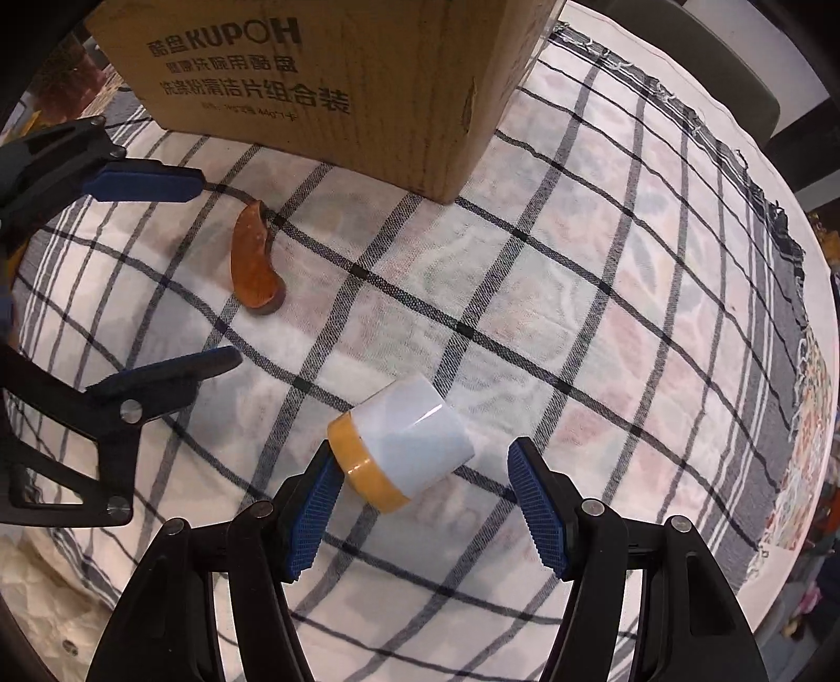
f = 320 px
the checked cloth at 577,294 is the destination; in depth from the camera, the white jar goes farther
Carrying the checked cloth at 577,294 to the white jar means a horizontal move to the left in the frame.
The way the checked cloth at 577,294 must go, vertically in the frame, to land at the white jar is down.
